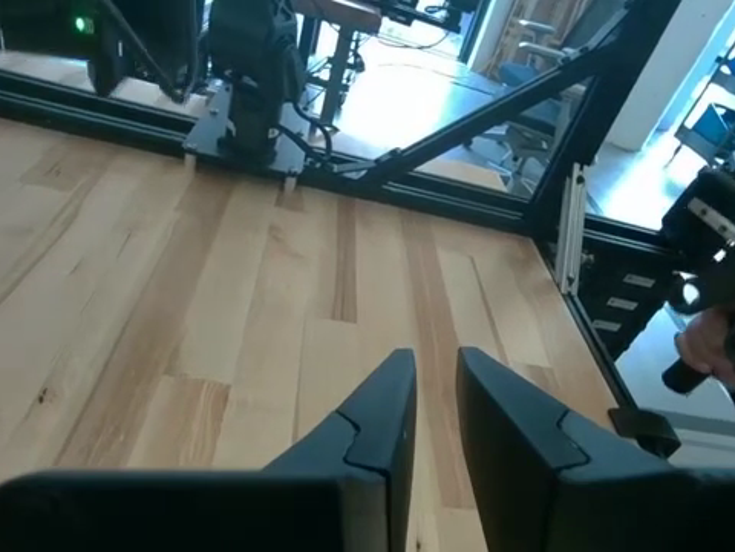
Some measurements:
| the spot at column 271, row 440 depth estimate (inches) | 12.2 |
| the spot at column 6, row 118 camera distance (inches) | 20.6 |
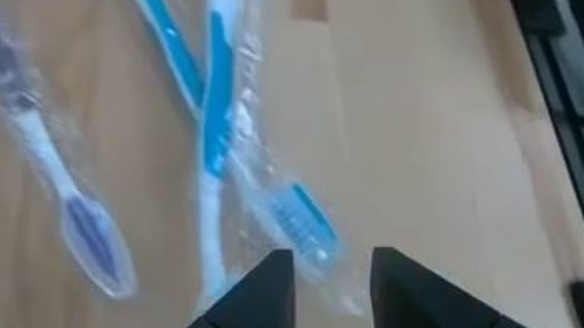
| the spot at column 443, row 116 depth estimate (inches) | 8.5 |
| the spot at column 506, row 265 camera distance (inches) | 7.7 |
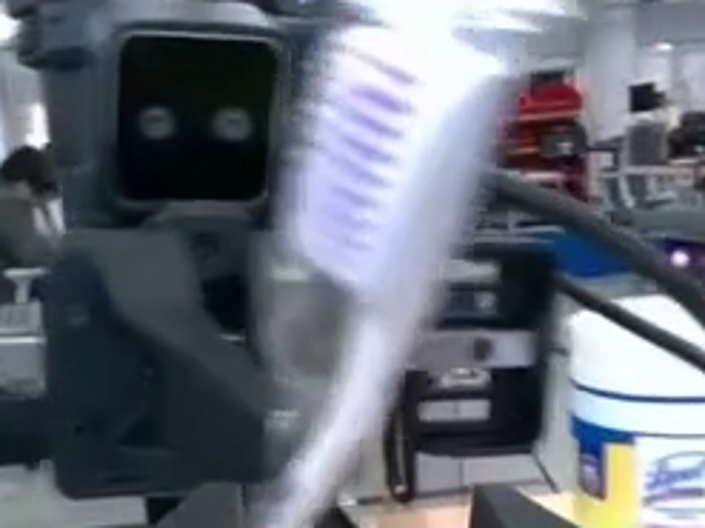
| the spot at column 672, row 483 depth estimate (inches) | 18.4 |
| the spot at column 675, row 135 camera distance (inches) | 215.0 |
